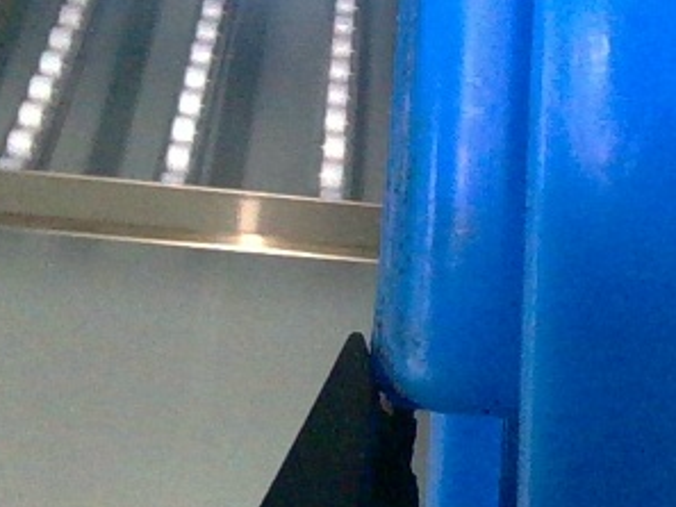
The rollers at [215, 32] has a depth from the camera of 99.0 cm.
The distance from the camera to the surface at [574, 471] is 6.4 cm.
Looking through the camera, the surface at [490, 92] is about 6.9 cm away.
